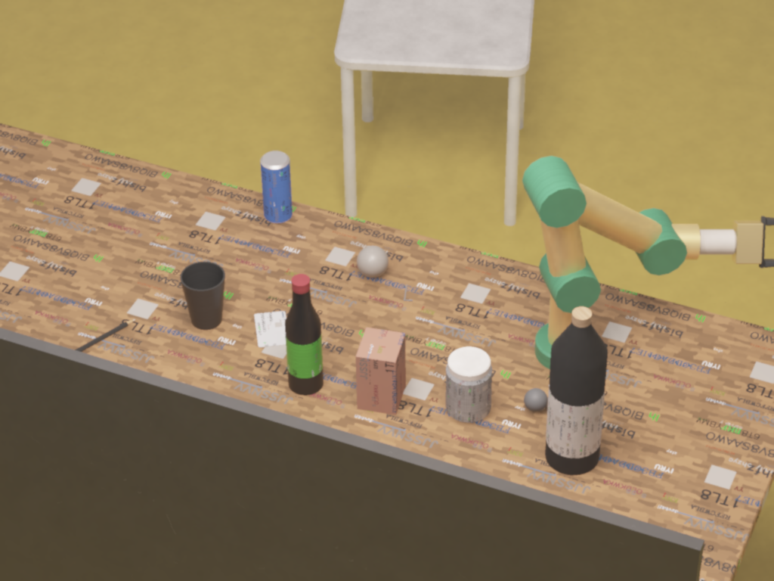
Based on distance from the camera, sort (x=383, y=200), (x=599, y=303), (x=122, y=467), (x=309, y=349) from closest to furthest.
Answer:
(x=122, y=467) < (x=309, y=349) < (x=599, y=303) < (x=383, y=200)

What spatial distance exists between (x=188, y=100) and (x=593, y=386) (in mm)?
2350

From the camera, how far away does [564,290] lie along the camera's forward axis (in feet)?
11.07

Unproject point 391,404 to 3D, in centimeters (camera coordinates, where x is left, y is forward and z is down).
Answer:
(-0.7, 341.2, 18.8)

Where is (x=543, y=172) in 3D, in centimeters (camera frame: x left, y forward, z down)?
(-24.7, 326.9, -18.6)

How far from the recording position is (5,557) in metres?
3.34

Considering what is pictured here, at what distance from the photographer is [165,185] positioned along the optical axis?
3.89 m

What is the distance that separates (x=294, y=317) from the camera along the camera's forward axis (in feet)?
11.04

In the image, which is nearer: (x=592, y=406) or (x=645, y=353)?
(x=592, y=406)

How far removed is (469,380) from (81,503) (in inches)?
25.77

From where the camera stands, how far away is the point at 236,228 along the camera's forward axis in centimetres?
379.5

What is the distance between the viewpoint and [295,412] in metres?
3.43

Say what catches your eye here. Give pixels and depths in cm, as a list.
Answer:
- pencil [104,336]: 357.0 cm
- ball [373,261]: 364.9 cm

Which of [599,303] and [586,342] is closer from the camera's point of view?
[586,342]

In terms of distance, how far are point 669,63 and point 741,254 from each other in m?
1.97

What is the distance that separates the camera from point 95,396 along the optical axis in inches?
117.27

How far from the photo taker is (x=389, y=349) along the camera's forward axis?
3370 millimetres

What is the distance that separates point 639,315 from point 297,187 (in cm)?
159.4
